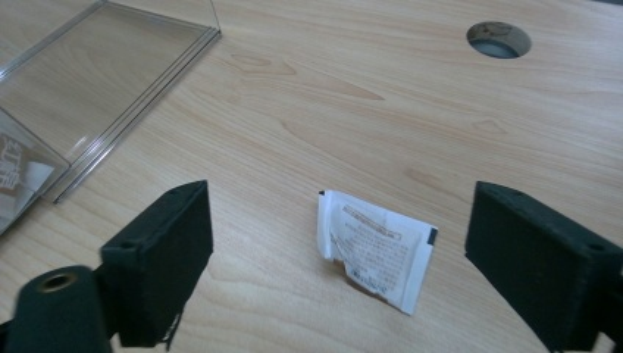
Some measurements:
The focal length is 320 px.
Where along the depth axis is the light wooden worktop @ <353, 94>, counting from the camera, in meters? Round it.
Maybe 0.24 m.

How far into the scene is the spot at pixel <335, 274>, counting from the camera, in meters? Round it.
0.17 m.

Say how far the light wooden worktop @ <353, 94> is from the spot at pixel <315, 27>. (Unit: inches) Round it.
I'd say 4 in.

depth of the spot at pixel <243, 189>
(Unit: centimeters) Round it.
Maybe 20 cm.

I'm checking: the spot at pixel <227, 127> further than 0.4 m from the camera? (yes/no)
no

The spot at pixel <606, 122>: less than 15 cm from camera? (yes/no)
no

